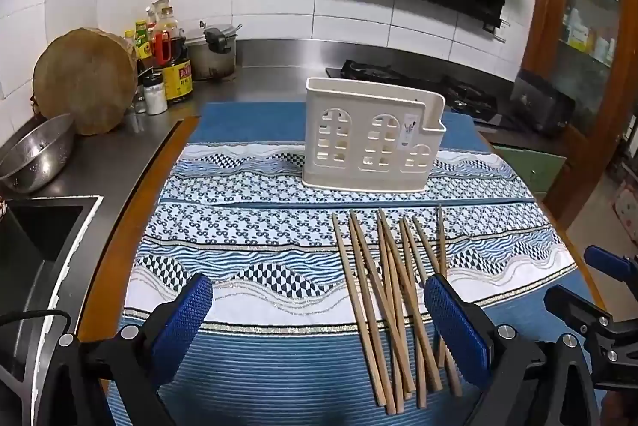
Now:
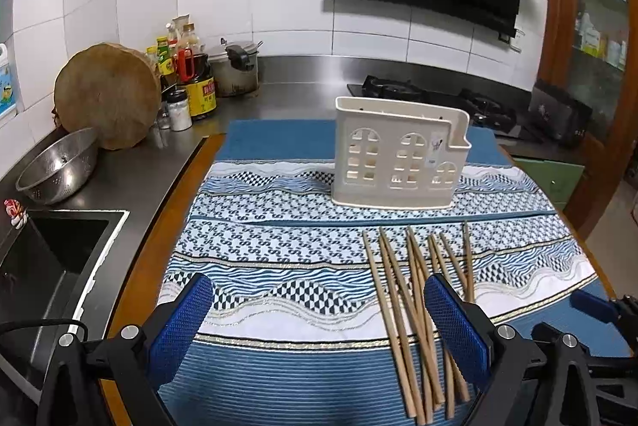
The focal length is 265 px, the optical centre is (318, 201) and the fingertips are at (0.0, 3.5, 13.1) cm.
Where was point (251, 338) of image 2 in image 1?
[217, 321]
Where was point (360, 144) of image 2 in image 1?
[331, 124]
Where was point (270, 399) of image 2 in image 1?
[238, 384]
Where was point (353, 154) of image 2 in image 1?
[323, 135]
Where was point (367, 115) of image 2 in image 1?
[338, 95]
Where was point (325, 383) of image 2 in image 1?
[293, 369]
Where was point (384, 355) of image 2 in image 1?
[352, 341]
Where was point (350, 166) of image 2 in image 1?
[320, 147]
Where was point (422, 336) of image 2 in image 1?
[392, 321]
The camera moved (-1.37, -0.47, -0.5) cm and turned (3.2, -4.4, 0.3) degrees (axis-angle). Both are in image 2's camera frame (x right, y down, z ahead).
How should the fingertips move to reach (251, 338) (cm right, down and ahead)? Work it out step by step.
In image 1: (217, 321)
Lens distortion: too large to triangulate
Depth ≈ 23.0 cm
Right of the camera ≈ -6.6 cm
Down from the camera ≈ 13.5 cm
Offset = (right, down, depth) - fingertips = (-6.6, 13.5, 23.0) - (0.0, 3.5, 13.1) = (-6.6, 10.0, 9.9) cm
Would closing now pinch that exact spot? no
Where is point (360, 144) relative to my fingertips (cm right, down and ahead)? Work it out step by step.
In image 1: (331, 124)
Lens distortion: small
With the camera's turn undone = (331, 124) rotated by (-3.2, 4.4, -0.3) degrees = (351, 139)
Parallax in x = 351 - 360 = -9 px, too small to triangulate
Depth ≈ 32.5 cm
Right of the camera ≈ 5.4 cm
Down from the camera ≈ -7.2 cm
Offset = (right, down, depth) - fingertips = (5.4, -7.2, 32.5) - (0.0, 3.5, 13.1) = (5.4, -10.7, 19.4) cm
Would closing now pinch that exact spot? no
